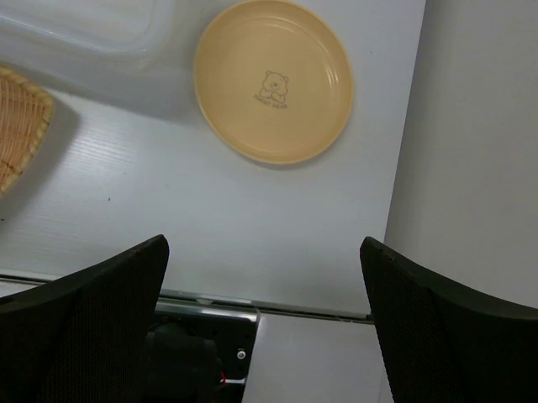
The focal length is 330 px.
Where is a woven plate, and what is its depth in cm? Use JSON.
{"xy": [27, 107], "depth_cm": 31.8}
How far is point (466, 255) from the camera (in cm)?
36.9
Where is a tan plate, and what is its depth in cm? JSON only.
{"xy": [273, 75], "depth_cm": 41.5}
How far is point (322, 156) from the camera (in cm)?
43.6
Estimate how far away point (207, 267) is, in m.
0.399
